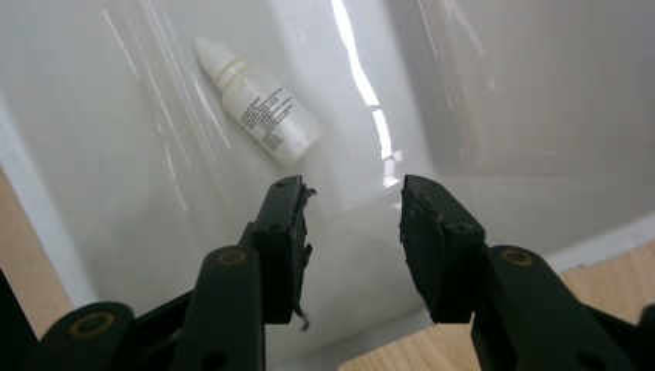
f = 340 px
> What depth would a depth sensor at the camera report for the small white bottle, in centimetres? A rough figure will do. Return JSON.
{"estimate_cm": 20}
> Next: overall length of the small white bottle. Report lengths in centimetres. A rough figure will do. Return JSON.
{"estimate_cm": 9}
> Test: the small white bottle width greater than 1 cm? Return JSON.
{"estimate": true}
